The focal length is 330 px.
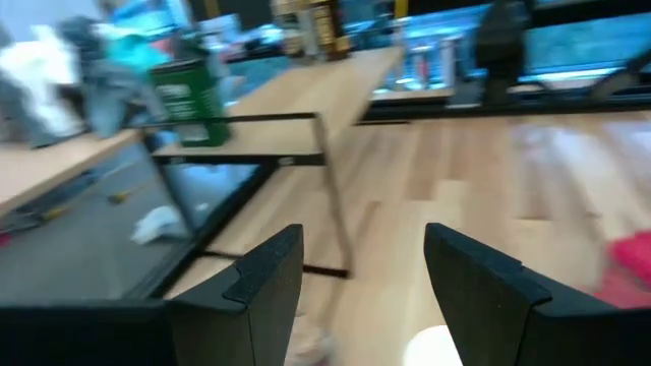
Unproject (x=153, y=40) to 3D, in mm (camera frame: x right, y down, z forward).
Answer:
(-613, -512, 1141)

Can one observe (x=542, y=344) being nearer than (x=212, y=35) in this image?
Yes

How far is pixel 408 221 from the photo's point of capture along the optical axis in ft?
1.33

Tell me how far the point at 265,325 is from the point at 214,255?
1.251ft

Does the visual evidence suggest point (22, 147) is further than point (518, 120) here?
Yes

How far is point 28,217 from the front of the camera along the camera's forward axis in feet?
7.52

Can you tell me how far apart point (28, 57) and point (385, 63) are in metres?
1.17

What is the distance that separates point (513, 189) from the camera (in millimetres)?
420

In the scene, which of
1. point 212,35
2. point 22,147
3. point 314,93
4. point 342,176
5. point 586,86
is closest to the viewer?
point 314,93

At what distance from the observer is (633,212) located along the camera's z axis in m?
0.35

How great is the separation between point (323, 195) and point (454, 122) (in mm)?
309

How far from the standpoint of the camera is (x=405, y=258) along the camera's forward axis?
35.4 centimetres

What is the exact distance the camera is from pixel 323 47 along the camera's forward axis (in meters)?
0.55

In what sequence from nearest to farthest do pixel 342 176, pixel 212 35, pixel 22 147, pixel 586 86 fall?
1. pixel 342 176
2. pixel 586 86
3. pixel 22 147
4. pixel 212 35

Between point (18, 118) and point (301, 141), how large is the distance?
1.25m

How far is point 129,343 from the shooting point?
3.6 centimetres

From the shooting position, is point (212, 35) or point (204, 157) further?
point (212, 35)

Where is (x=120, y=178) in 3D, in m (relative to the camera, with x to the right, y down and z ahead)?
(-1.737, -0.068, 2.731)

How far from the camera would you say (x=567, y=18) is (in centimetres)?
81.2

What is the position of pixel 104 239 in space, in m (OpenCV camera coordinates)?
(-1.353, 0.319, 1.969)

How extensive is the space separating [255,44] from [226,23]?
58.9cm

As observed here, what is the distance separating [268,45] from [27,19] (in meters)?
1.80

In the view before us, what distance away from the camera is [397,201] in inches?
17.52
